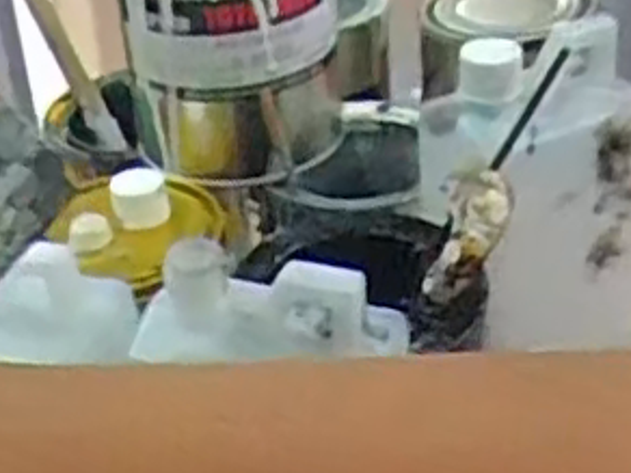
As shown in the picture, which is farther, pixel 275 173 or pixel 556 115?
pixel 275 173

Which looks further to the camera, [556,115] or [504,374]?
[556,115]

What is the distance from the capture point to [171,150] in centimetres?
62.4

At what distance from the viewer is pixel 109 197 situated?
57.6 cm

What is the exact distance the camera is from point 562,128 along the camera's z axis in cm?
55.3

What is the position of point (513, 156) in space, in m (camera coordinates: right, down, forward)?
(0.085, -0.035, 0.542)

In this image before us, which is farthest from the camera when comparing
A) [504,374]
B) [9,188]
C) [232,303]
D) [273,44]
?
[273,44]

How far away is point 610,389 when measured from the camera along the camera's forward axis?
11.55 inches

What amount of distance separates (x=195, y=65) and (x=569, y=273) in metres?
0.202

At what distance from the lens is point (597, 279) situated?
601 mm

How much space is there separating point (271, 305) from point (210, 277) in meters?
0.024

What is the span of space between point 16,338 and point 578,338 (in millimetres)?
275

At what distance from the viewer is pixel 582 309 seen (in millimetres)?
598

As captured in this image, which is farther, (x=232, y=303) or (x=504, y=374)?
(x=232, y=303)

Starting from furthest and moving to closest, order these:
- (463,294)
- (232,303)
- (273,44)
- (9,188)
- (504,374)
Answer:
(273,44), (463,294), (232,303), (9,188), (504,374)

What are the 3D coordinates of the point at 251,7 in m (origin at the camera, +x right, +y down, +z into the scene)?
(-0.029, -0.105, 0.561)

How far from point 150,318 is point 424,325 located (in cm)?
13.6

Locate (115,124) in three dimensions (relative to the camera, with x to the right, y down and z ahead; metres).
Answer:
(-0.116, -0.065, 0.710)

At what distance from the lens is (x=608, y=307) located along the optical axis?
1.984 ft

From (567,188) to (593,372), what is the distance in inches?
11.25

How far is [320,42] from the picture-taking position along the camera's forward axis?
1.952 ft

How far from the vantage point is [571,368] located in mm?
293

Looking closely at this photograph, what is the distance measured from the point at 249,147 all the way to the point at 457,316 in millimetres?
141
